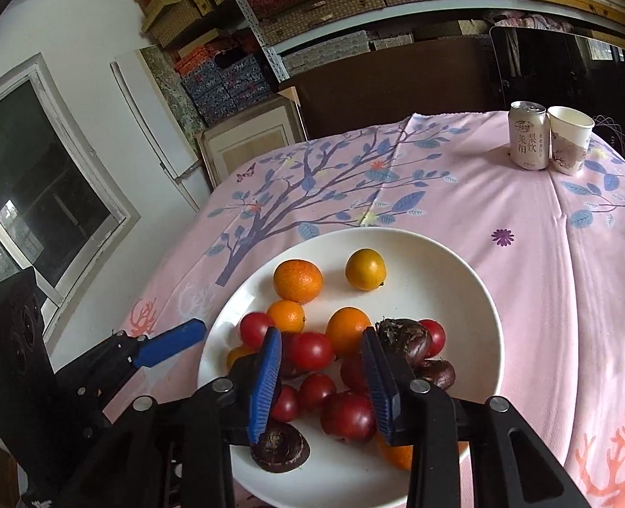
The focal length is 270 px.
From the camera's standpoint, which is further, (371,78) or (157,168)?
(157,168)

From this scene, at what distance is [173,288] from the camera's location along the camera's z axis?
0.411 meters

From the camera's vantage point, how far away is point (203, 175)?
1514 millimetres

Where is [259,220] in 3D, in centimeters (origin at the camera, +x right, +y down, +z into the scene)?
(-9.0, -5.6, 45.3)

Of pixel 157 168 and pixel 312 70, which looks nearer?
pixel 312 70

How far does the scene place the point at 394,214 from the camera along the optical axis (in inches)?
13.06

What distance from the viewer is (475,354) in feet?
0.518

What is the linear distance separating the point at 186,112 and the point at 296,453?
171.3 centimetres

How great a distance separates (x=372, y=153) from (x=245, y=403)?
0.474 metres

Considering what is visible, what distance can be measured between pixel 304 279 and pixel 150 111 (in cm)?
148.4

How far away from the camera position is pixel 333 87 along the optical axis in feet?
3.357

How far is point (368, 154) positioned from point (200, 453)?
495 mm

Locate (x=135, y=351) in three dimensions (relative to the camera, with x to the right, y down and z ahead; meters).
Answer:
(-0.123, 0.065, 0.150)

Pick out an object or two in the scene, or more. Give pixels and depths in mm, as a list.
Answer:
- red tomato (312,352): 180 mm

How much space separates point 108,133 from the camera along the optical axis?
972mm

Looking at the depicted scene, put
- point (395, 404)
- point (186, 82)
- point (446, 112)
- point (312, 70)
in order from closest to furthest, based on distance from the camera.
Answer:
1. point (395, 404)
2. point (446, 112)
3. point (312, 70)
4. point (186, 82)

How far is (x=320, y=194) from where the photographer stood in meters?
0.439

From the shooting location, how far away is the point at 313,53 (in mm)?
973
